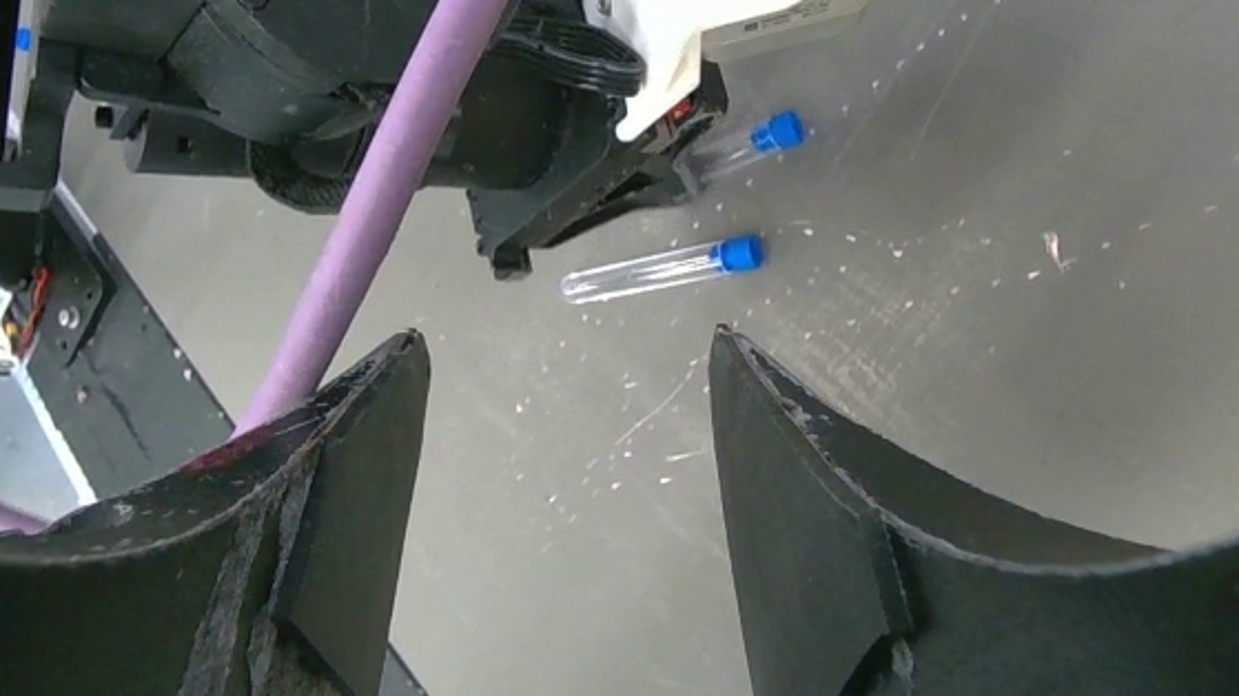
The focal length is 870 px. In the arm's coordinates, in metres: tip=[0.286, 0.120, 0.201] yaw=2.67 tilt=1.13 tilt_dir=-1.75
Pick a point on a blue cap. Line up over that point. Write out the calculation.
Blue cap: at (779, 131)
Where the gripper would land: (567, 351)
Offset right in the picture ≈ -0.018 m (as if seen from straight overhead; perspective puts the point's pixel right of the landing spot)
Offset up in the picture ≈ 0.088 m
Picture right, in the arm's axes = (cos(yaw), sin(yaw)) = (cos(2.67), sin(2.67)) = (-0.891, 0.454)
Picture up, in the arm's axes = (-sin(yaw), cos(yaw)) = (-0.454, -0.891)
Move = offset right · picture right + offset up · picture up = -0.018 · (-0.891, 0.454) + 0.088 · (-0.454, -0.891) = (-0.024, -0.087) m
Goal = tip + move = (0.286, 0.120) + (-0.024, -0.087) = (0.262, 0.033) m
Length of the move = √((-0.024)² + (-0.087)²) = 0.090 m
Lined up before the move (within 0.02 m)? 0.090 ≥ 0.02, so no
